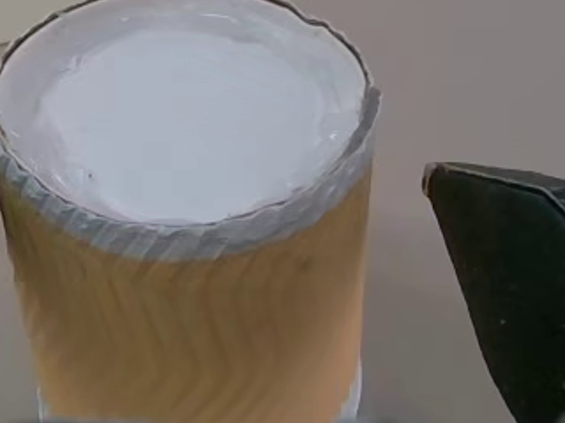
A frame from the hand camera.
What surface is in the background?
The background is a plain, smooth, greyish-beige surface.

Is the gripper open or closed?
Only one dark finger-like part is visible at the right edge, so it's not clear whether the gripper is open or closed.

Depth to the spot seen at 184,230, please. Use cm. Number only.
7.9

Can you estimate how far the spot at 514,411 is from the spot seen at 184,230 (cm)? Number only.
4.4

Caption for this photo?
Tan cylindrical object with a whitish top beside a dark pointed part

